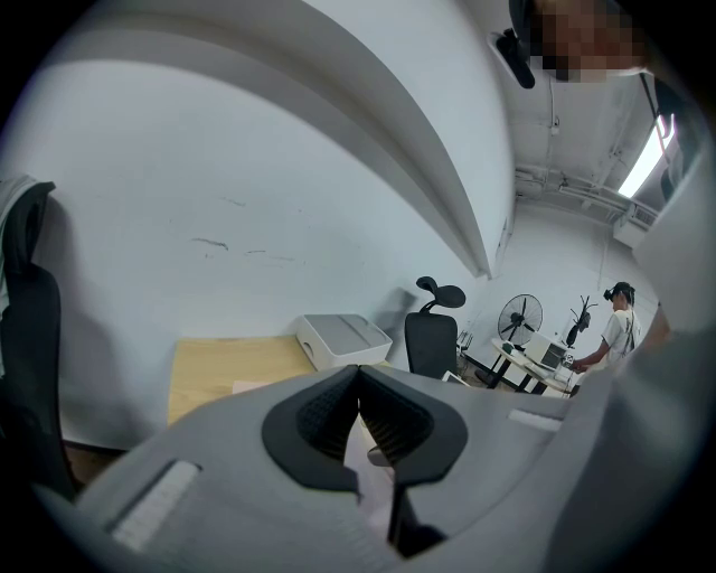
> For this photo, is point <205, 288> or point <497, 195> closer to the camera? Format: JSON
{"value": "point <205, 288>"}
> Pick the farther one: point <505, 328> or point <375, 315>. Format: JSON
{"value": "point <505, 328>"}
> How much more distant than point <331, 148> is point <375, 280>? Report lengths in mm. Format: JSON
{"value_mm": 324}
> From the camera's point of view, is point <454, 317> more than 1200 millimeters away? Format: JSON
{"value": true}
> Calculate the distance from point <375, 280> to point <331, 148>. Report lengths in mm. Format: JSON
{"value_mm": 504}
